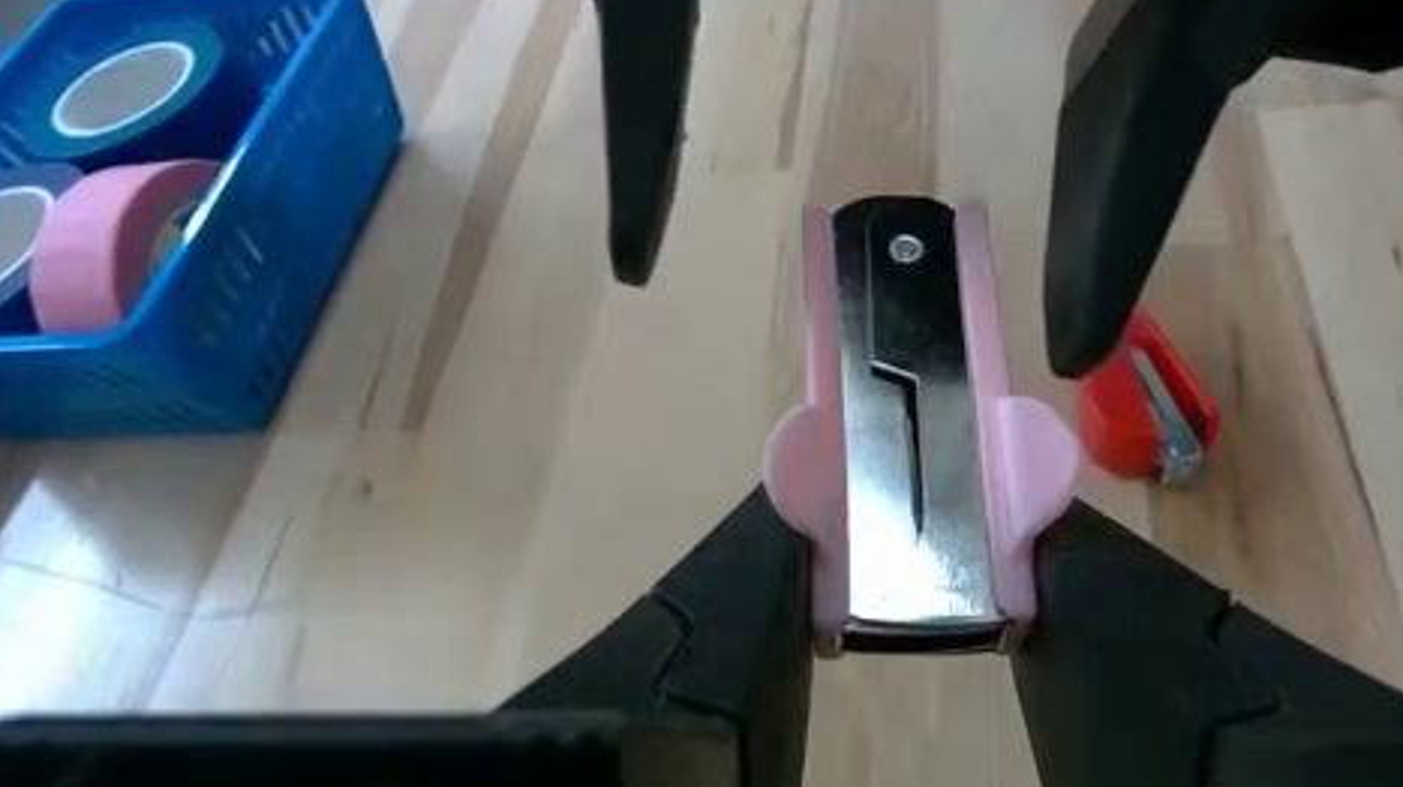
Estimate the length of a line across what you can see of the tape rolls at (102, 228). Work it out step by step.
Real size ≈ 2.9 cm
Opposite edges: (57, 201), (154, 261)
Apparent size = sqrt((154 - 57)^2 + (261 - 201)^2) = 114 px
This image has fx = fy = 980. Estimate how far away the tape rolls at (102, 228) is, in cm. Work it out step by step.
Depth = focal length * real size / apparent size = 980 * 2.9 / 114 = 24.9 cm
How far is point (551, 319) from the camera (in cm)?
27.7
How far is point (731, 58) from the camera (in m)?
0.340
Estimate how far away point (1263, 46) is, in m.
0.123
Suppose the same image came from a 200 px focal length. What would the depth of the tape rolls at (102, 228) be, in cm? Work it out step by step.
Depth = focal length * real size / apparent size = 200 * 2.9 / 114 = 5.1 cm
